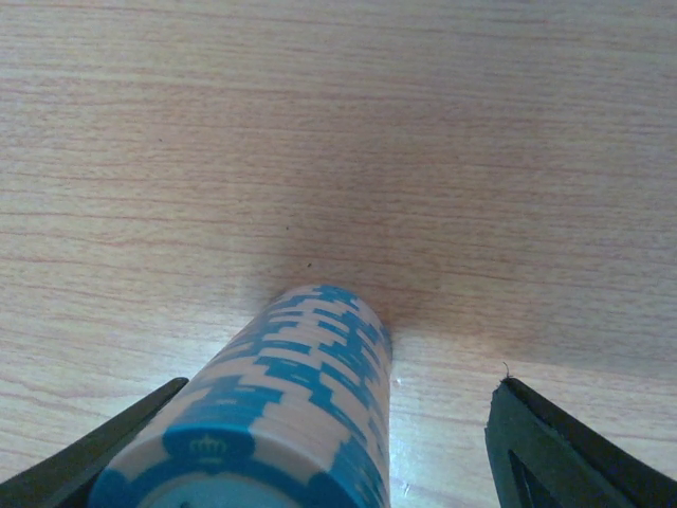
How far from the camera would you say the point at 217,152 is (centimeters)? 11.2
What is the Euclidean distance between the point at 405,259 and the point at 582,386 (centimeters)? 5.7
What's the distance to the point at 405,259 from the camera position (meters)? 0.109
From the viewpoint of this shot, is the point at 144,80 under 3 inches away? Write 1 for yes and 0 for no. 0
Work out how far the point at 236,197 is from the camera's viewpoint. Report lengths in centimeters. 11.3
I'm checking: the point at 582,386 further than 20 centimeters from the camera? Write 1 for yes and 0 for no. 0
